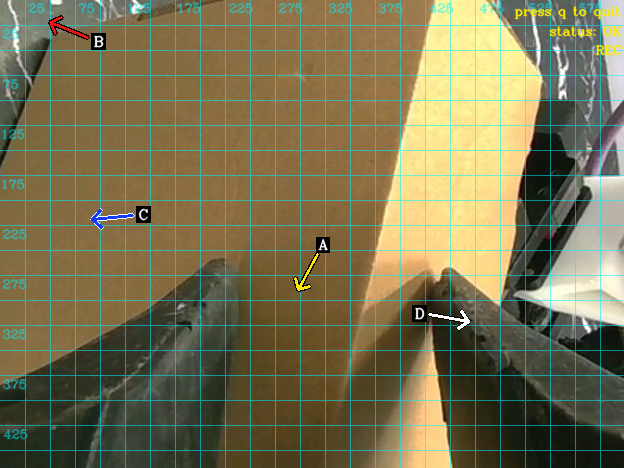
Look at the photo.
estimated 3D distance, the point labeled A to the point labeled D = 3.9 cm
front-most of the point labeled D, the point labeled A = the point labeled D
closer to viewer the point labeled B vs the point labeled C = the point labeled C
